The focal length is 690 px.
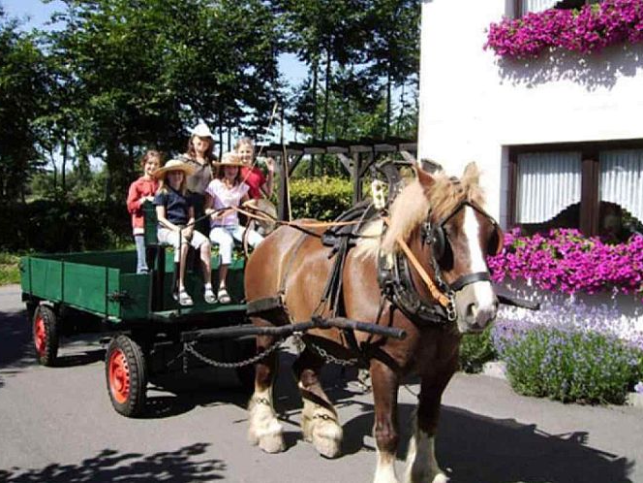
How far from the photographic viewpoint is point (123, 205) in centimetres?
2099

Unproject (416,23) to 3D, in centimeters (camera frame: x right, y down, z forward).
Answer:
(315, -717, 2293)

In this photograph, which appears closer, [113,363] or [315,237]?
[315,237]

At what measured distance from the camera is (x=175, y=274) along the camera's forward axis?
614 cm

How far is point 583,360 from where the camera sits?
258 inches

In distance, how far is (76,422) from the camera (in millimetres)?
6001

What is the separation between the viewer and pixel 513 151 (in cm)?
920

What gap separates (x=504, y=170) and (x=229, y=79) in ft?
41.3

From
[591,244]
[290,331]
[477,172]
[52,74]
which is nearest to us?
[477,172]

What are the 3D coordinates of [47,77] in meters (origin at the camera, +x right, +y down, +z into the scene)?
(-7.94, -4.76, 20.15)

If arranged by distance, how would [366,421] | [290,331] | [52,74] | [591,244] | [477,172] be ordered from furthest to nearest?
[52,74], [591,244], [366,421], [290,331], [477,172]

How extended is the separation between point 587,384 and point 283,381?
10.1 feet

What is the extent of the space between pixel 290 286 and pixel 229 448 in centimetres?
140

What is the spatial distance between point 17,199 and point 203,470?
1907cm

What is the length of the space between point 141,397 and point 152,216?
5.16 ft

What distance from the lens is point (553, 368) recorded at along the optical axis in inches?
262

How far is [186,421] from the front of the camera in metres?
6.03

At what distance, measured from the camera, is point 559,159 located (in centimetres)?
876

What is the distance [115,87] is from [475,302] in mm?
18141

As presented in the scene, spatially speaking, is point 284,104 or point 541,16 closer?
point 541,16

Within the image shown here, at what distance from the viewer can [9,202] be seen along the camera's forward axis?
63.8 ft

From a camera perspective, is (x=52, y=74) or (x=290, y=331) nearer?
(x=290, y=331)

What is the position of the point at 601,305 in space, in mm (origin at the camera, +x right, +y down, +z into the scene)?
(3198, 735, 7930)
